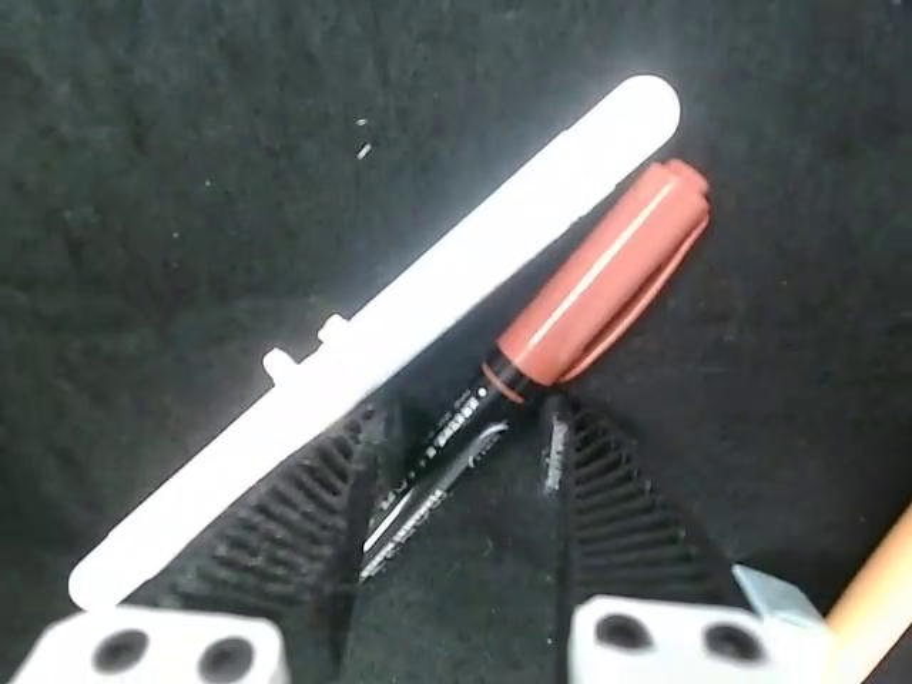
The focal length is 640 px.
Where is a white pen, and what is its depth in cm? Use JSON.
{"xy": [429, 305], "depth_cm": 11.1}
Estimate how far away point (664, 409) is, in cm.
11.9
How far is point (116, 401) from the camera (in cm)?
12.3
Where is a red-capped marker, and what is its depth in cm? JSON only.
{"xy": [599, 278], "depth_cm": 11.0}
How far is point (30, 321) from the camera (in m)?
0.117
